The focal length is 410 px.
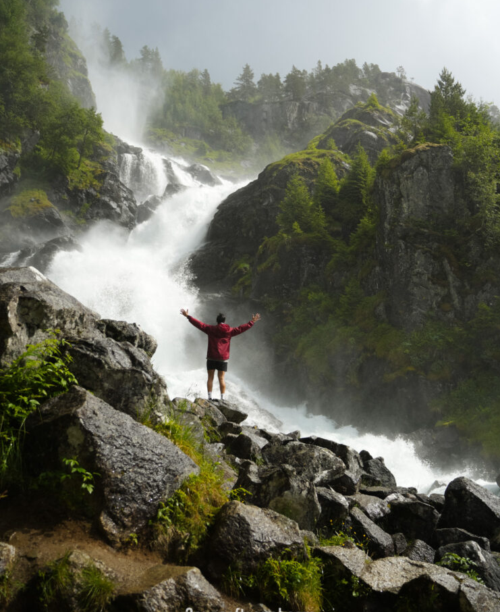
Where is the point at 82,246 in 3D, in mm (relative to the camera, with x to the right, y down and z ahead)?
(-14317, -5069, 35215)

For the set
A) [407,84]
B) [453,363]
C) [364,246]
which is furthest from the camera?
[407,84]

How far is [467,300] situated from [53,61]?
67844 mm

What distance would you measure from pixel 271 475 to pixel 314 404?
2034cm

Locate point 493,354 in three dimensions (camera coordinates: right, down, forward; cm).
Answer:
(1190, 235, 2017)

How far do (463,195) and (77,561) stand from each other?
85.7 ft

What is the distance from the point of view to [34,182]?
3791 centimetres

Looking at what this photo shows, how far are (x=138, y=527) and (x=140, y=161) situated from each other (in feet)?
178

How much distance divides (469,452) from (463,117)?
2619 cm

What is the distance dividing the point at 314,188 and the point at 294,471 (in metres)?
33.4

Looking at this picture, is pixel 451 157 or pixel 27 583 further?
pixel 451 157

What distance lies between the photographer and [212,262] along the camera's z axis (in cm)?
3683

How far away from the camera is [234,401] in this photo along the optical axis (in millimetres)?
21711

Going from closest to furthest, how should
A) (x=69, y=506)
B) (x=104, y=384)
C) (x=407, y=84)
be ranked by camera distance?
1. (x=69, y=506)
2. (x=104, y=384)
3. (x=407, y=84)

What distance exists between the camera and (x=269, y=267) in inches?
1253

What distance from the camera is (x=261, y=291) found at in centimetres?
3168

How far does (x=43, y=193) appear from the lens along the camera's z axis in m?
37.3

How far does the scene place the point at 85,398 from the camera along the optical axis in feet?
13.5

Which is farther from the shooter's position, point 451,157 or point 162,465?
point 451,157

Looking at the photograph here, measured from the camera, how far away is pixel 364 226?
89.4ft

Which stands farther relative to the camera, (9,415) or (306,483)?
(306,483)

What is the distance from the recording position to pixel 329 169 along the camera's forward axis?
107 feet

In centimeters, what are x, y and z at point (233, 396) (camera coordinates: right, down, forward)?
(-89, 493, 2269)
